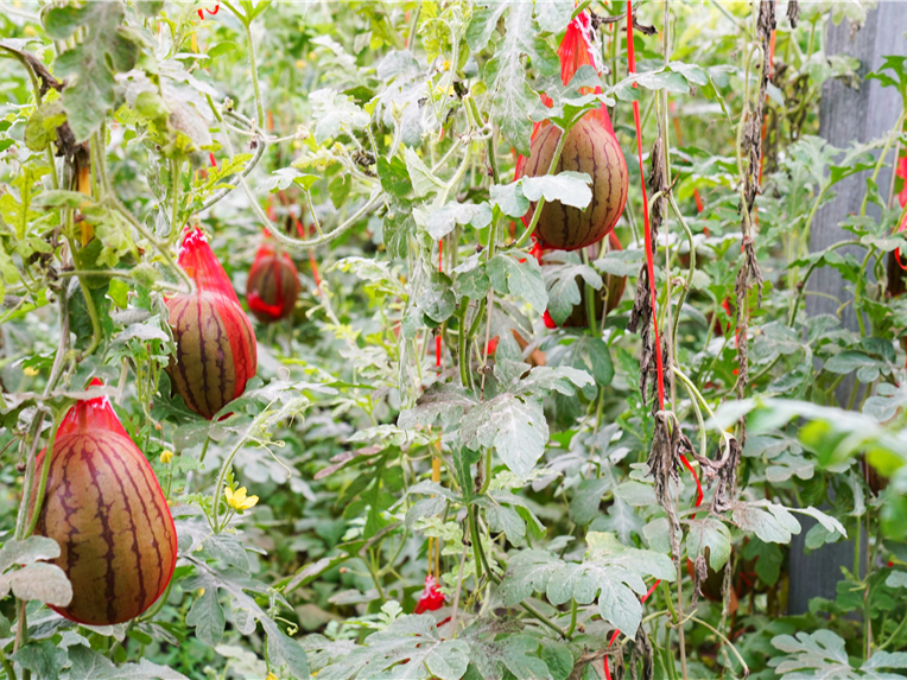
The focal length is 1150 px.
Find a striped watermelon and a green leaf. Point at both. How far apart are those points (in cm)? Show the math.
Striped watermelon: pixel (106, 518), depth ≈ 103.0 cm
Green leaf: pixel (590, 579), depth ≈ 117.2 cm
Gap in the image plane ≈ 46.3 cm
Depth gap = 117.2 - 103.0 = 14.2 cm
Straight-line distance = √(gap in the image plane² + depth gap²) = √(46.3² + 14.2²) = 48.4 cm
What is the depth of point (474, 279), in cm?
119.6
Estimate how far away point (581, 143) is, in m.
1.229
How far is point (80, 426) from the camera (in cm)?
106.1
